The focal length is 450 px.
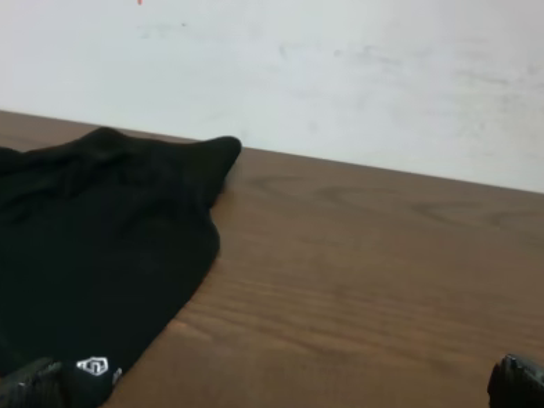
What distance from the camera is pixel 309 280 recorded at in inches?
15.37

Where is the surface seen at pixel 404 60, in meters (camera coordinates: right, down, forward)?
(0.164, -0.176, 0.555)

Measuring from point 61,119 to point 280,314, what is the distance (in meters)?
0.450

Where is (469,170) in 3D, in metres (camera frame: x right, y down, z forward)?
(0.276, -0.046, 0.620)

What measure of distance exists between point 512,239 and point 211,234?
340 mm

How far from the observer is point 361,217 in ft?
1.635

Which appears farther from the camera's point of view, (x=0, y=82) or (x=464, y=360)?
(x=0, y=82)

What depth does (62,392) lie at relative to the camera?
9.4cm

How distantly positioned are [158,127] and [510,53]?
45.7 cm

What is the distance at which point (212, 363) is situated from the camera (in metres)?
0.300

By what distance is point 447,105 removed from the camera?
0.578m

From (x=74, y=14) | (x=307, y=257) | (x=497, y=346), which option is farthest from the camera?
(x=74, y=14)

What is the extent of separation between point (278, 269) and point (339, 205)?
0.149 metres

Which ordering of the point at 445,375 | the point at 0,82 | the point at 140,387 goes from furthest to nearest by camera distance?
the point at 0,82, the point at 445,375, the point at 140,387

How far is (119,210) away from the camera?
41.4 centimetres

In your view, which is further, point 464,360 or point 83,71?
point 83,71

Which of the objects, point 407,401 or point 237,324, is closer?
point 407,401

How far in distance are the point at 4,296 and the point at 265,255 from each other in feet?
0.680

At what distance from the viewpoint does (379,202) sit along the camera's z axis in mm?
534

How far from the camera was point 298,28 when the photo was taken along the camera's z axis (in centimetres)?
54.7

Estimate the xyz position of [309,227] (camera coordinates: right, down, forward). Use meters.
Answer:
(0.039, 0.025, 0.466)

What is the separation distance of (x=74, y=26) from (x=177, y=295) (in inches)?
15.71

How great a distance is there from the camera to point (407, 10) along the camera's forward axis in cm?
52.8
